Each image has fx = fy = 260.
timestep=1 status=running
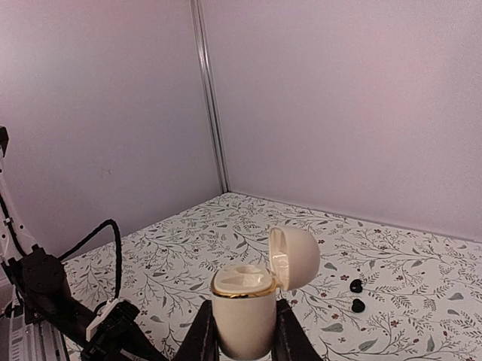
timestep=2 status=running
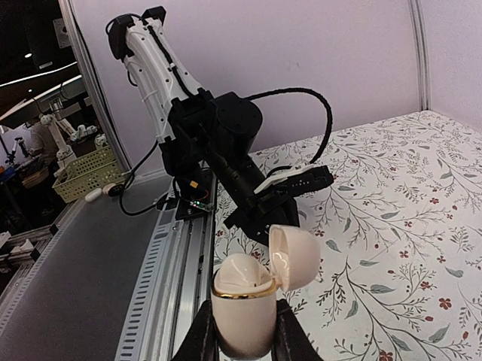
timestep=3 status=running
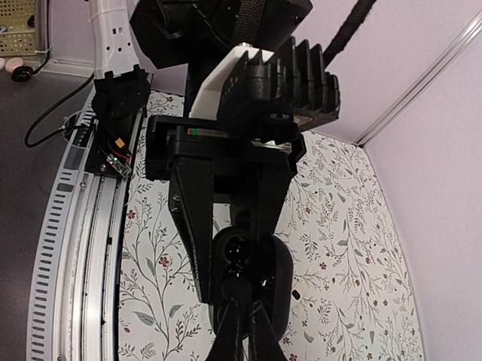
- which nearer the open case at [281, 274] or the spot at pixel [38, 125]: The open case at [281, 274].
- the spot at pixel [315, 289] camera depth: 44.9 cm.
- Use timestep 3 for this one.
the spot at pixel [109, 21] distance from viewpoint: 28.0 cm.
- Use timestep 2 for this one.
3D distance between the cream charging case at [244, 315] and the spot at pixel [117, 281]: 41.1 cm.
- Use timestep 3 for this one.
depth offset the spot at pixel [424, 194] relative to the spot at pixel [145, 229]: 22.8 cm.
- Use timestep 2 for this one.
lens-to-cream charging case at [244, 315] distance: 6.8 cm.
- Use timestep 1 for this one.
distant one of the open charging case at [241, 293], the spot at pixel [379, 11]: The spot at pixel [379, 11].
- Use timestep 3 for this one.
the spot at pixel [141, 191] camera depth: 41.5 cm.
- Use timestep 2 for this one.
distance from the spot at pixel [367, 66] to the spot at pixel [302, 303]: 70.3 cm.
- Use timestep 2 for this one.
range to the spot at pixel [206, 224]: 47.6 cm.
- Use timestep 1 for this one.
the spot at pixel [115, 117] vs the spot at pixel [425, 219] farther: The spot at pixel [115, 117].
